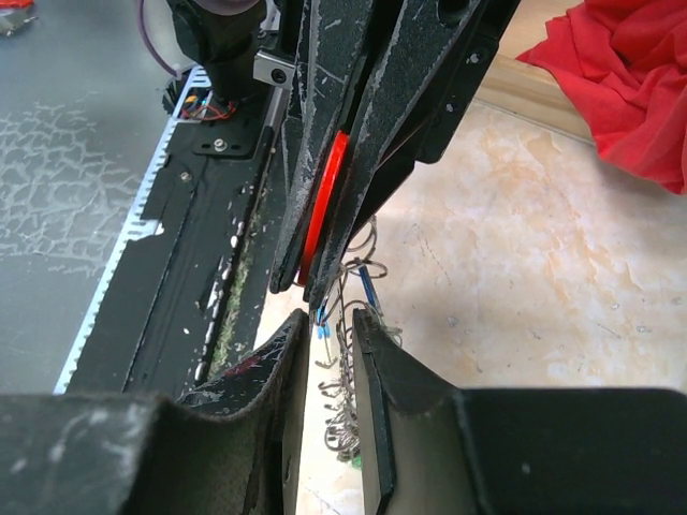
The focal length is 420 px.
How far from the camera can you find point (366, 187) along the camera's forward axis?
0.106m

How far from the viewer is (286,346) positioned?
0.343 feet

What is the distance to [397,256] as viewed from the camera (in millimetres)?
380

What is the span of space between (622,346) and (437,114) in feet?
0.916

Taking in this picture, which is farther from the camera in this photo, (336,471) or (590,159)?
(590,159)

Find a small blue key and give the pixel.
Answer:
(322, 314)

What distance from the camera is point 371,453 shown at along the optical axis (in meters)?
0.097

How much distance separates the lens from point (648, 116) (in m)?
0.325

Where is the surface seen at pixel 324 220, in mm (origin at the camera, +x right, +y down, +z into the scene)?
(-5, -10, 106)

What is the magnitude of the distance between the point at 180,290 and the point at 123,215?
0.116m

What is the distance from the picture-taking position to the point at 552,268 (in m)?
0.356

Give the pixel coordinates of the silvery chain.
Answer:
(349, 408)

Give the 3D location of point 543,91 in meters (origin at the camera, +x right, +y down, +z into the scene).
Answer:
(0.187, -0.158, 0.389)

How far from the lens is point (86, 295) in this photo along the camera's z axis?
15.70 inches

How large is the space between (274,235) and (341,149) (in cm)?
33.2

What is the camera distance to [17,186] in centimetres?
47.1

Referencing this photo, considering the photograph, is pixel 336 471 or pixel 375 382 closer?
pixel 375 382

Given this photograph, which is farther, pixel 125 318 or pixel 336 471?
pixel 125 318

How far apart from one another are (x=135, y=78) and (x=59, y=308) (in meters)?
0.308
